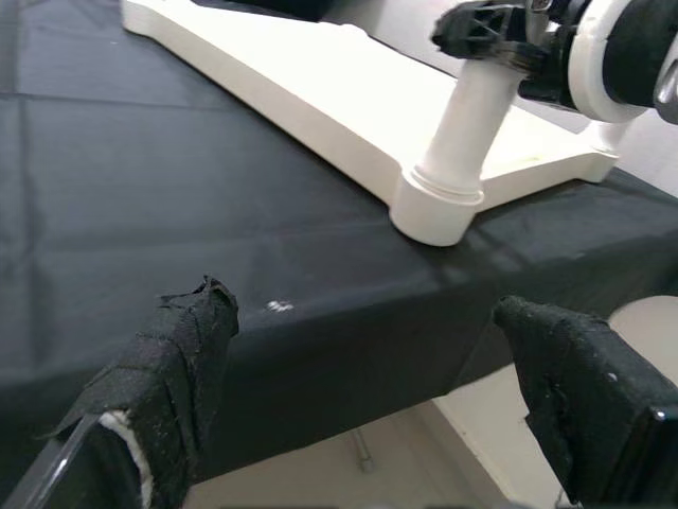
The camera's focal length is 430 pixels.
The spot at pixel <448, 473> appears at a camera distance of 863mm.
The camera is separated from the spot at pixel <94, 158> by 235mm.
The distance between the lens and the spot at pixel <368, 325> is 200mm.
